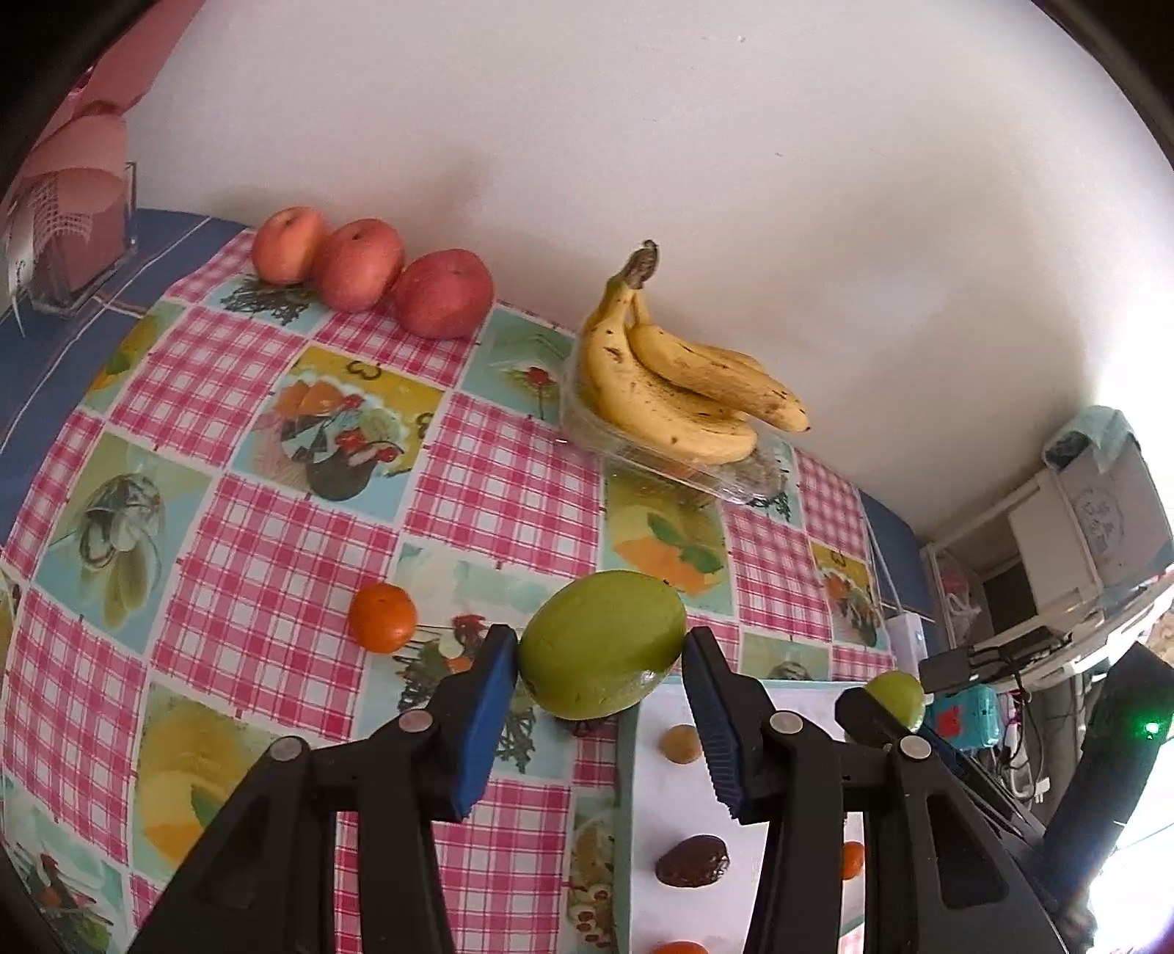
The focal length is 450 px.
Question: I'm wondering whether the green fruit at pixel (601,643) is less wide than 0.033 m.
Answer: no

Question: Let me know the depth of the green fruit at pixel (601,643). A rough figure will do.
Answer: 11 cm

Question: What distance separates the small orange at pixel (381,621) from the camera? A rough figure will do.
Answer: 19 cm

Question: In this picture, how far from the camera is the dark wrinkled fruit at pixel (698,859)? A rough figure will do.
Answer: 20 cm

